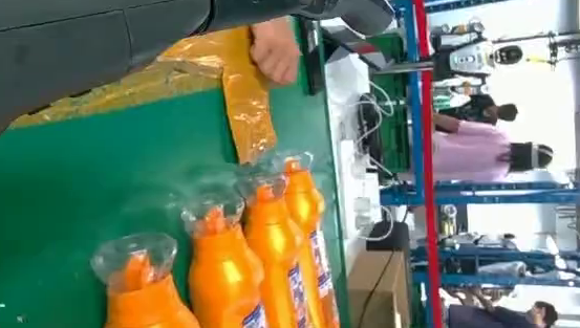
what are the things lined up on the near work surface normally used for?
Holding liquids
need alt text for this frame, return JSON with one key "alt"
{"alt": "Sideways view of a row of bottles on a work surface, with people and metal racks in the background"}
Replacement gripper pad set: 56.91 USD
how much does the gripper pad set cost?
The gripper pad set costs 56.91 USD.
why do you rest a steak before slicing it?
Resting lets the meat hold on to more of its juices when it's cut.
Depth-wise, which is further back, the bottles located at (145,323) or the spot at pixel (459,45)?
the spot at pixel (459,45)
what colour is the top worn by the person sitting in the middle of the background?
The top is pink.
